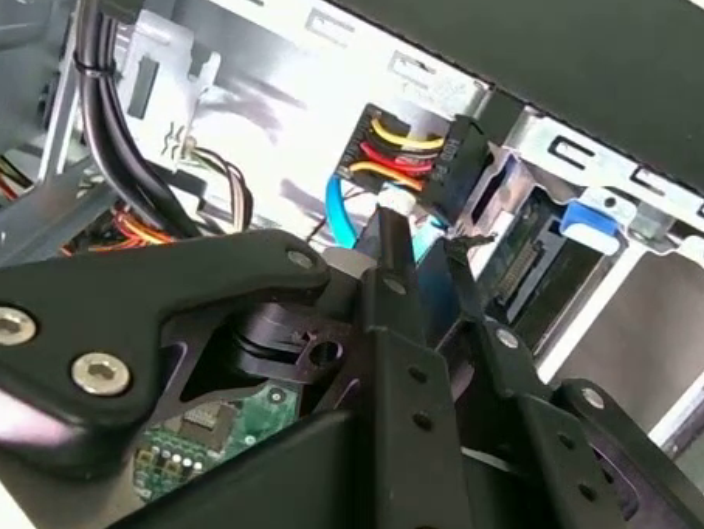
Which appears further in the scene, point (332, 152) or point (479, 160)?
point (332, 152)

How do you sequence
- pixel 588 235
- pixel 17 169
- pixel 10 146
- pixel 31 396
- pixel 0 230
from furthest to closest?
pixel 17 169 > pixel 10 146 > pixel 0 230 > pixel 588 235 > pixel 31 396

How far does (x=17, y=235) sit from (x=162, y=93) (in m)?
0.09

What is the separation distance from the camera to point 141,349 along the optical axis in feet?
0.25

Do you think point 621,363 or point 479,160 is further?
point 621,363

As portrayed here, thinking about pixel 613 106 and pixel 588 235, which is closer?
pixel 613 106

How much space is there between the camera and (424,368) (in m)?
0.09

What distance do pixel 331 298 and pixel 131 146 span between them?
0.431 ft

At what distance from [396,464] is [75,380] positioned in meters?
0.04

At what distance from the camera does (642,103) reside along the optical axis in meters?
0.15

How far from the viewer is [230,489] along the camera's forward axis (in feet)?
0.22

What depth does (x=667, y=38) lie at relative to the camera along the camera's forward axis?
0.470 ft

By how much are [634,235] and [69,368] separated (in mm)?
162

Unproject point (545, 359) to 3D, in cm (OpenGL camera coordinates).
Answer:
(6.5, -3.2, -20.4)

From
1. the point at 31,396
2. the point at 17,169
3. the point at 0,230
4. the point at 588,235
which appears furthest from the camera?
the point at 17,169

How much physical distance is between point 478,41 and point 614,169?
0.05m

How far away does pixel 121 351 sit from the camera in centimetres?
7.4

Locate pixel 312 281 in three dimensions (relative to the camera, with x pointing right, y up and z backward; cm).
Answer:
(-0.7, -0.3, -11.2)

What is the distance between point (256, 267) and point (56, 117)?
151 millimetres

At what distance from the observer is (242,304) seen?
10.0cm

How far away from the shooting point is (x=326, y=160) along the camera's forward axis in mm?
339

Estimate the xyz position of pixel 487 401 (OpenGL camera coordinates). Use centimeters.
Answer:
(2.4, -2.4, -10.8)

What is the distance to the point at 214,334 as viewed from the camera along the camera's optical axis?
0.353ft
